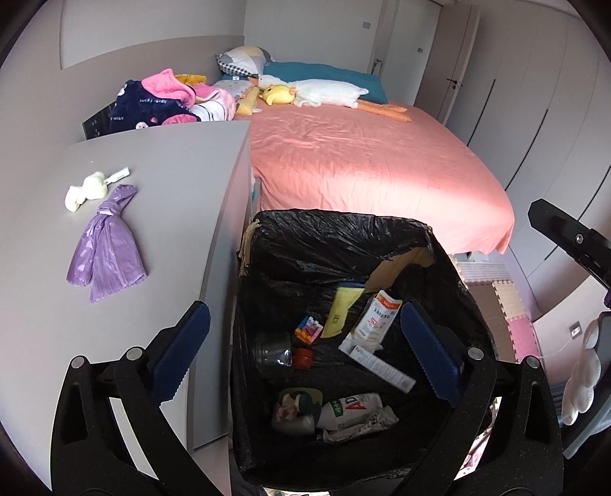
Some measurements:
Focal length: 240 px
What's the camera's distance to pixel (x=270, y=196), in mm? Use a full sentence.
As far as I can tell, pixel (x=270, y=196) is 868 mm from the camera.
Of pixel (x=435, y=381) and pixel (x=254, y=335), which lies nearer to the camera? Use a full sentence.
Of pixel (x=254, y=335) and pixel (x=435, y=381), the one nearer the lens is pixel (x=435, y=381).
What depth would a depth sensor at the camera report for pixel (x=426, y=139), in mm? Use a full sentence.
Measured from the camera, pixel (x=426, y=139) is 1255 mm away.
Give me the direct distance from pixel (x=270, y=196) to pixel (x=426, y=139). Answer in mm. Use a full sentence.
The Euclidean distance from pixel (x=270, y=196) to pixel (x=426, y=139) measures 1091 mm.
